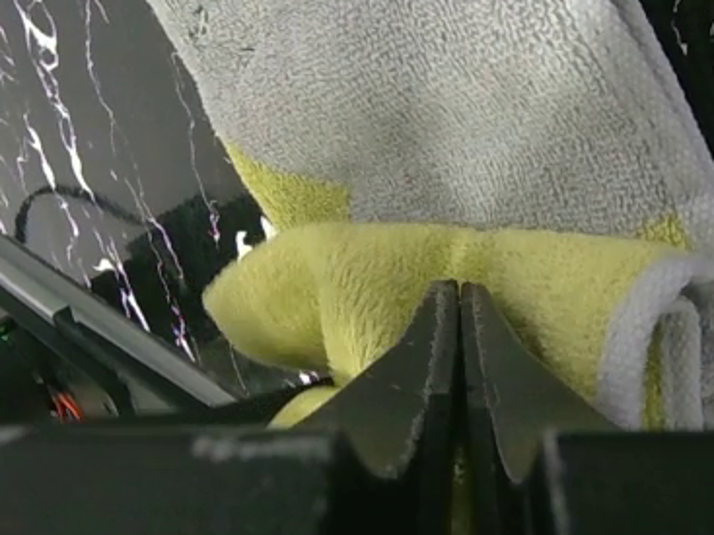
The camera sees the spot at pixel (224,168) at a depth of 23.7 cm.
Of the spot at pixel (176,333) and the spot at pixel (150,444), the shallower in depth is the spot at pixel (150,444).
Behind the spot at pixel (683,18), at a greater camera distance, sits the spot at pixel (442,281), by 3.3 cm.
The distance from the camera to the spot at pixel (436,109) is 15.2 cm.
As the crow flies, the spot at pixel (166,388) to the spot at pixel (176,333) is 4.9 cm.
